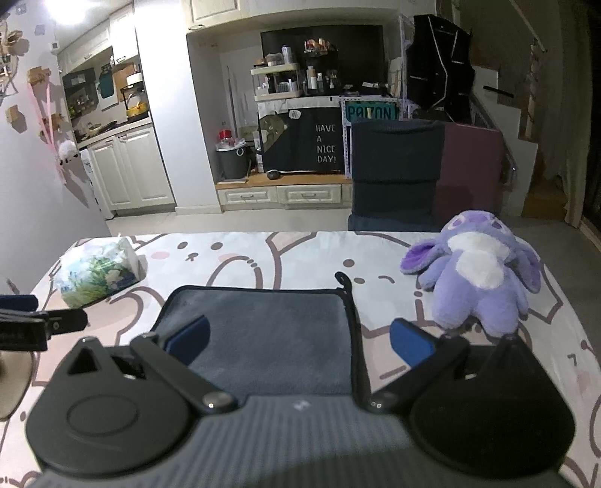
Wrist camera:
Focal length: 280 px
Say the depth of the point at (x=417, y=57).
Roughly 1.308 m from the viewpoint.
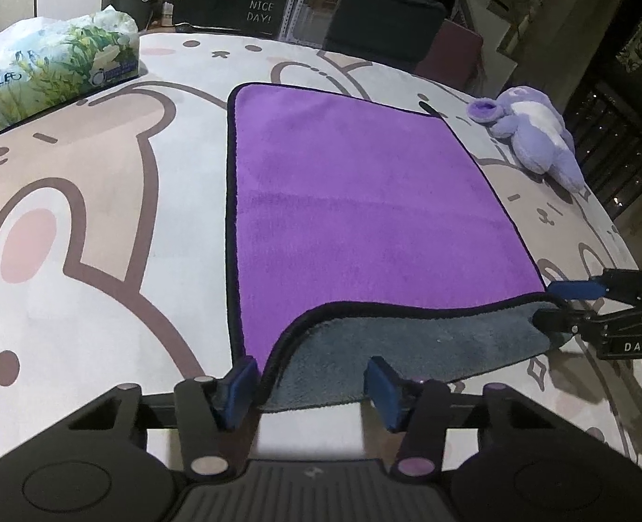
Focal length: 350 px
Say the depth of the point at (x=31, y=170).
Roughly 0.206 m from the viewpoint.
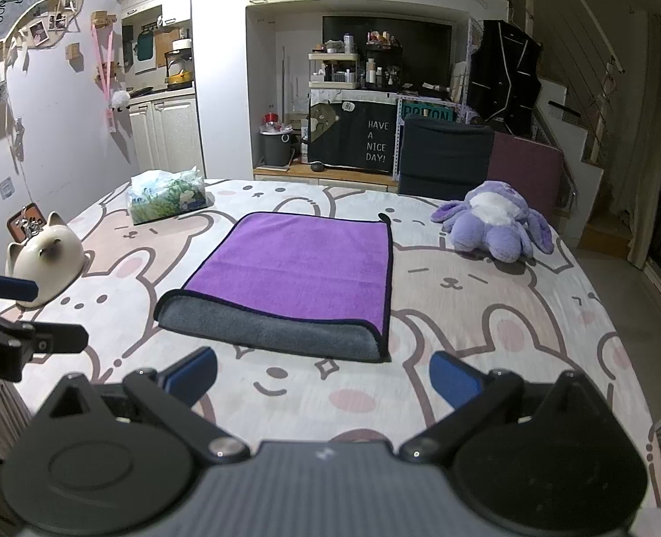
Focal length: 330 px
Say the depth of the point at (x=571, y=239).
Roughly 2.076 m from the viewpoint.
